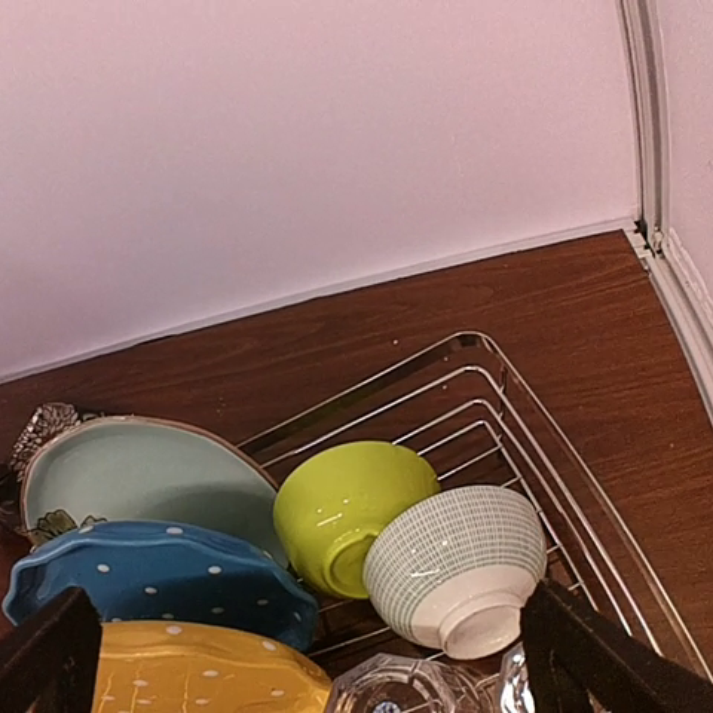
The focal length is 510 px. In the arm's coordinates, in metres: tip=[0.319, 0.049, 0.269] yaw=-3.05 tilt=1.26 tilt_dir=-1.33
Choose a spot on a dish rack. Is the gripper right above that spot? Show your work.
Dish rack: at (520, 398)
Where the gripper would land: (447, 693)
Offset right in the picture: about 0.080 m
Offset up in the picture: about 0.231 m
Picture right, in the arm's axes = (cos(yaw), sin(yaw)) = (cos(-3.05), sin(-3.05)) = (-0.996, -0.091)
Picture up, in the arm's axes = (-sin(yaw), cos(yaw)) = (0.091, -0.996)
Move = offset right * picture right + offset up * picture up = 0.080 * (-0.996, -0.091) + 0.231 * (0.091, -0.996) = (-0.059, -0.237) m
New position = tip + move = (0.319, 0.049) + (-0.059, -0.237) = (0.260, -0.188) m
Distance to move = sqrt((-0.059)^2 + (-0.237)^2) = 0.244 m
Lined up (within 0.02 m)? 0.244 >= 0.02, so no
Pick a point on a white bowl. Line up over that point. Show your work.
White bowl: at (461, 565)
Where the gripper would land: (447, 693)
Offset right in the picture: about 0.015 m
Offset up in the picture: about 0.063 m
Picture right, in the arm's axes = (cos(yaw), sin(yaw)) = (cos(-3.05), sin(-3.05)) = (-0.996, -0.091)
Picture up, in the arm's axes = (-sin(yaw), cos(yaw)) = (0.091, -0.996)
Move = offset right * picture right + offset up * picture up = 0.015 * (-0.996, -0.091) + 0.063 * (0.091, -0.996) = (-0.009, -0.064) m
New position = tip + move = (0.319, 0.049) + (-0.009, -0.064) = (0.310, -0.015) m
Distance to move = sqrt((-0.009)^2 + (-0.064)^2) = 0.065 m
Lined up already (within 0.02 m)? 0.065 >= 0.02, so no
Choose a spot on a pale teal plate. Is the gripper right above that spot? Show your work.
Pale teal plate: at (141, 476)
Where the gripper would land: (447, 693)
Offset right in the picture: about -0.168 m
Offset up in the picture: about 0.141 m
Picture right, in the arm's axes = (cos(yaw), sin(yaw)) = (cos(-3.05), sin(-3.05)) = (-0.996, -0.091)
Picture up, in the arm's axes = (-sin(yaw), cos(yaw)) = (0.091, -0.996)
Move = offset right * picture right + offset up * picture up = -0.168 * (-0.996, -0.091) + 0.141 * (0.091, -0.996) = (0.180, -0.125) m
New position = tip + move = (0.319, 0.049) + (0.180, -0.125) = (0.499, -0.076) m
Distance to move = sqrt(0.180^2 + (-0.125)^2) = 0.219 m
Lined up (within 0.02 m)? 0.219 >= 0.02, so no
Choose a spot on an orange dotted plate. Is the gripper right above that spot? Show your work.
Orange dotted plate: at (207, 672)
Where the gripper would land: (447, 693)
Offset right in the picture: about -0.097 m
Offset up in the picture: about 0.012 m
Picture right, in the arm's axes = (cos(yaw), sin(yaw)) = (cos(-3.05), sin(-3.05)) = (-0.996, -0.091)
Picture up, in the arm's axes = (-sin(yaw), cos(yaw)) = (0.091, -0.996)
Move = offset right * picture right + offset up * picture up = -0.097 * (-0.996, -0.091) + 0.012 * (0.091, -0.996) = (0.098, -0.003) m
New position = tip + move = (0.319, 0.049) + (0.098, -0.003) = (0.417, 0.046) m
Distance to move = sqrt(0.098^2 + (-0.003)^2) = 0.098 m
Lined up (within 0.02 m)? 0.098 >= 0.02, so no
